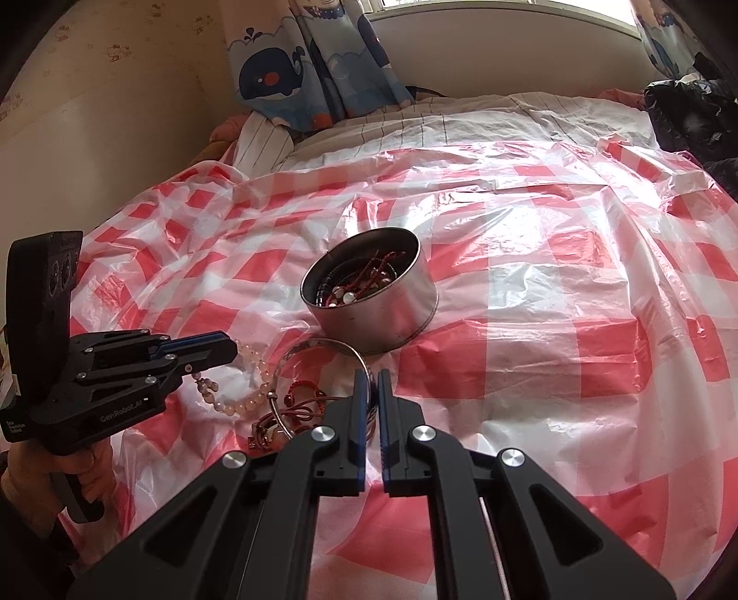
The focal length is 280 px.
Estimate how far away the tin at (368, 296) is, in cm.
19.2
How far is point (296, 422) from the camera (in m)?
0.164
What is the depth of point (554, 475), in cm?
9.6
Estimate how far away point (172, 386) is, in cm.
12.5
